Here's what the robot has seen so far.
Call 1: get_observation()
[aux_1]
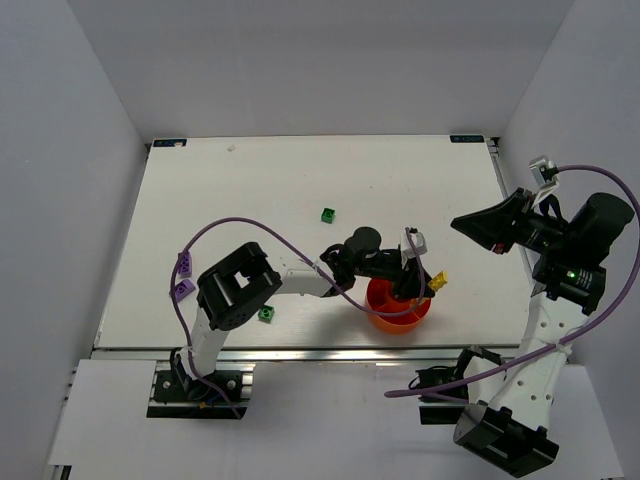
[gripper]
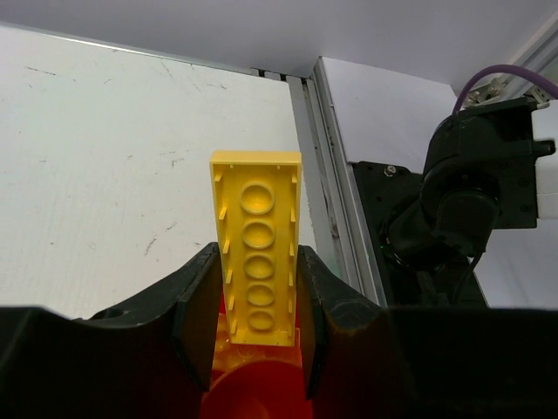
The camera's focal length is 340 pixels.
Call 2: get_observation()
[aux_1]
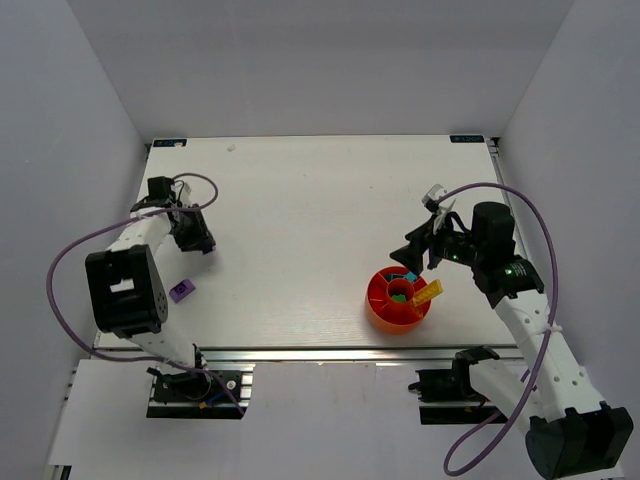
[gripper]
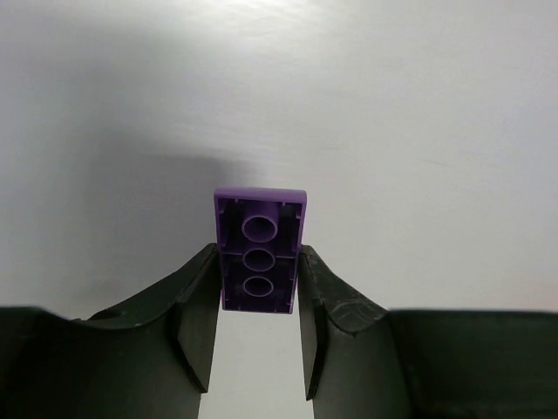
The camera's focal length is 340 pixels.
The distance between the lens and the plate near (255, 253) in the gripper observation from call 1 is 0.141 m.
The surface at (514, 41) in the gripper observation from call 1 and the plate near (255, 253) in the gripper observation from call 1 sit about 0.550 m from each other.
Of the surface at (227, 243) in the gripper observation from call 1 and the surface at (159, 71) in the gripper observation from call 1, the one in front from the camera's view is the surface at (227, 243) in the gripper observation from call 1.
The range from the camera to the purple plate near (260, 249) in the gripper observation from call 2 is 0.129 m.
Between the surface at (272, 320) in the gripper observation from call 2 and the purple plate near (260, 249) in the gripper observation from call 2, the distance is 0.127 m.
